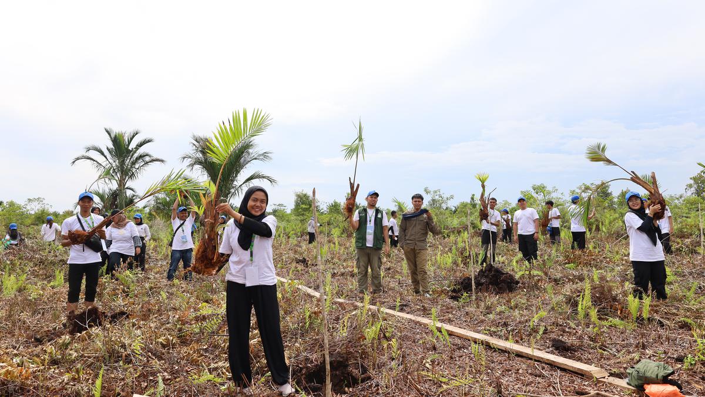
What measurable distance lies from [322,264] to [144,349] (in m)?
6.59

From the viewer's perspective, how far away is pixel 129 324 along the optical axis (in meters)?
4.48

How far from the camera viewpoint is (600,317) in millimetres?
5270

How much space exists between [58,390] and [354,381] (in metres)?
2.29

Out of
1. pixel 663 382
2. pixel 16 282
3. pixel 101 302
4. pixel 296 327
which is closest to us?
pixel 663 382

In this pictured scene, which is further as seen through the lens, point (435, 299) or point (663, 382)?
point (435, 299)

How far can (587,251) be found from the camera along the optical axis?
9164 millimetres

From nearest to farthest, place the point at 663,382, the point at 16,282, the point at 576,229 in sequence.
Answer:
1. the point at 663,382
2. the point at 16,282
3. the point at 576,229

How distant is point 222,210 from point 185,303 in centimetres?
287

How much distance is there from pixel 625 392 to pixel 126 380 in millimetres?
4015

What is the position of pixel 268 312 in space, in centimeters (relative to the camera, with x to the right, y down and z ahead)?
(-66, 89, 337)

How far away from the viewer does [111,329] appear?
14.0ft

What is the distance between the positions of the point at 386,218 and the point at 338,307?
2.16 m

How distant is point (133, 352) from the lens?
3.99 m

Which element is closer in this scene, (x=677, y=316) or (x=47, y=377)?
(x=47, y=377)

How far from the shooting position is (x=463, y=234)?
1320 centimetres

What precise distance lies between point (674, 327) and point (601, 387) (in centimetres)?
196

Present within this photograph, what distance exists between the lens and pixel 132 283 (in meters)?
6.69

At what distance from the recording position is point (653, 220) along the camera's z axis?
16.8ft

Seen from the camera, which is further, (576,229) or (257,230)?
(576,229)

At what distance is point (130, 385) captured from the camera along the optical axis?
11.3 feet

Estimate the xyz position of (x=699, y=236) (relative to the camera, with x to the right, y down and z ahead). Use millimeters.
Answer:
(7890, 855, 9789)

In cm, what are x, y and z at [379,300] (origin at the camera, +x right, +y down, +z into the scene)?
(42, 159, 674)
